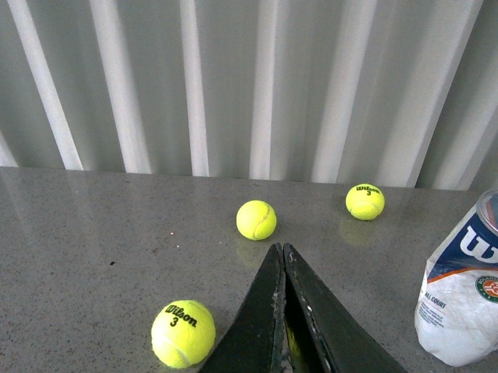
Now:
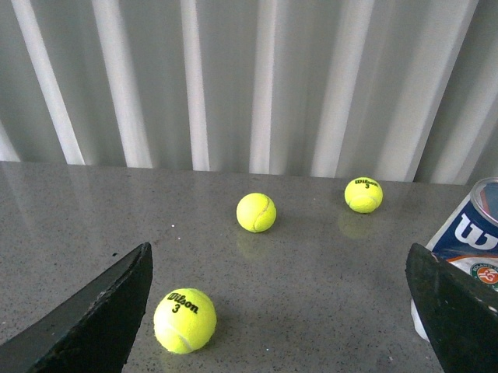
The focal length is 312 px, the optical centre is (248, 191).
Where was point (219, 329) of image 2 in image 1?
[218, 341]
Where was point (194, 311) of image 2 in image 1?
[193, 325]
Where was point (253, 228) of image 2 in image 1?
[253, 236]
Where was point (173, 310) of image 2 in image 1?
[171, 323]
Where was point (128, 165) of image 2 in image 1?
[127, 171]
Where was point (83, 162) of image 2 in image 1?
[82, 168]
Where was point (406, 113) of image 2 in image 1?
[408, 119]
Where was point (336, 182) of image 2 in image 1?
[337, 188]
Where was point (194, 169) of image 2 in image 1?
[194, 174]
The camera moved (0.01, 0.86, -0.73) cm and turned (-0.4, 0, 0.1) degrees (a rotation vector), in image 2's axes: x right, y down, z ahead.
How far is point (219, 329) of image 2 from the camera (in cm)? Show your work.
In image 1: (218, 341)
Lens distortion: small
Without the rotation = (218, 341) rotated by (0.4, 0, -0.1) degrees = (218, 338)
Parallax in y = 338 − 329 = 9 px, too small to triangulate
Depth ≈ 37.5 cm
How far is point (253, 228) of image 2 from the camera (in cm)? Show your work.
In image 1: (253, 236)
Lens distortion: small
Without the rotation = (253, 236) rotated by (0.4, 0, -0.1) degrees = (253, 234)
Parallax in y = 234 − 228 = 6 px, too small to triangulate
Depth ≈ 51.6 cm
